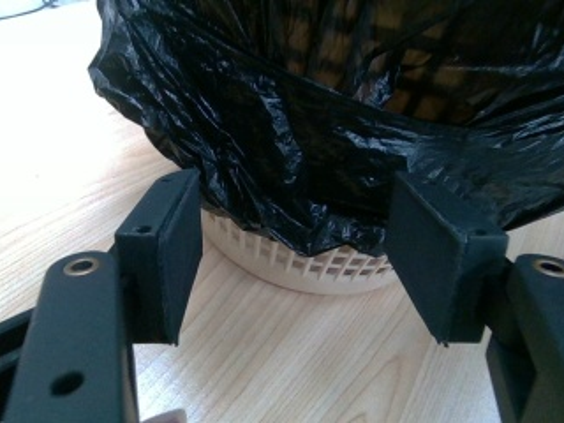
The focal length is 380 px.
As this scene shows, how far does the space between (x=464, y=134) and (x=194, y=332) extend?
0.548 feet

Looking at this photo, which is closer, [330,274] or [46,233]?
[330,274]

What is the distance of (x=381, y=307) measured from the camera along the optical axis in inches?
9.48

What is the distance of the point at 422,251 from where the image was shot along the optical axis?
93 mm

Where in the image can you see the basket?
(300, 265)

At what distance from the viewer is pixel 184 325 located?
213 millimetres

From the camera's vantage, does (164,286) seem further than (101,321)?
Yes

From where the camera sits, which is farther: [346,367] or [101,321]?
[346,367]

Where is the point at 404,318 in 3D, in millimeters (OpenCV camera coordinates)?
(76, 66, 239)

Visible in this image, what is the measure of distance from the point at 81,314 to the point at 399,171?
8.8 centimetres

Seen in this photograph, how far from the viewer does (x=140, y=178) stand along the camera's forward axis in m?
0.280

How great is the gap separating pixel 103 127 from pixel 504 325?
1.040 ft

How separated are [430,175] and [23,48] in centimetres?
42.2

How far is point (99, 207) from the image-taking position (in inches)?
10.15

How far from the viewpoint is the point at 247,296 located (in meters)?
0.231

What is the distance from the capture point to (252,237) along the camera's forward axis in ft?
0.677

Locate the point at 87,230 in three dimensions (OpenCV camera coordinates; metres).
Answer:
(-0.126, 0.012, 0.244)

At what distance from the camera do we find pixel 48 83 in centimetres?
34.0
